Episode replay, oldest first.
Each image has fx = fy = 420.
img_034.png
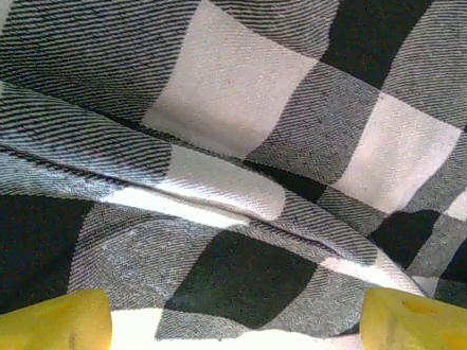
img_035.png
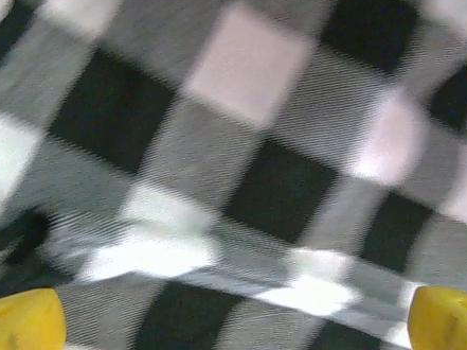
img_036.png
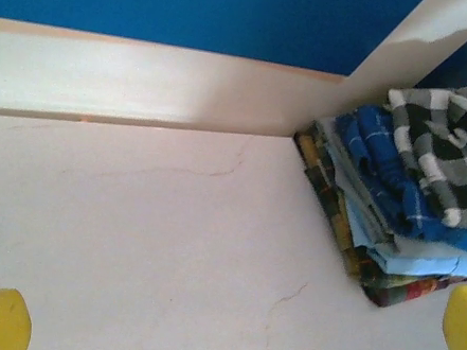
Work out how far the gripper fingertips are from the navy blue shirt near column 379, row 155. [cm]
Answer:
About 43.1 centimetres from the navy blue shirt near column 379, row 155.
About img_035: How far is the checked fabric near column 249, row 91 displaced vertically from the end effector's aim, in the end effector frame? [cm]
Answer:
Approximately 2.1 centimetres up.
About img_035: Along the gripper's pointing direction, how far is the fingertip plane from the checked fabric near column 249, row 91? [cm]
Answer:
Around 9.7 centimetres forward.
